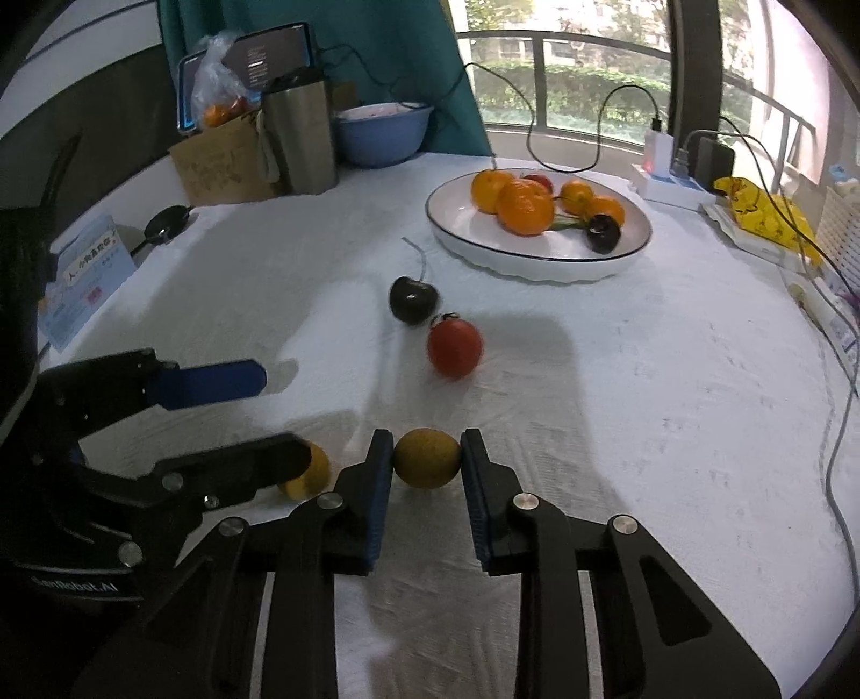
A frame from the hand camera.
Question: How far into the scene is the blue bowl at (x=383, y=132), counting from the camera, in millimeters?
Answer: The depth is 356 millimeters.

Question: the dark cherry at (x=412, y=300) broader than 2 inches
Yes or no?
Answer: No

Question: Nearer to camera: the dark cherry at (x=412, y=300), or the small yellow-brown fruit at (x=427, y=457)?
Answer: That would be the small yellow-brown fruit.

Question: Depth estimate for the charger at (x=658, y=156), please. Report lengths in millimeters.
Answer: It's roughly 269 millimeters from the lens.

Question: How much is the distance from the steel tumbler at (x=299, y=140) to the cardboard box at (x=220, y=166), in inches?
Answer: roughly 6.5 inches

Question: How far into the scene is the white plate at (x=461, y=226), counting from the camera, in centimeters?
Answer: Looks like 25.1 centimeters.

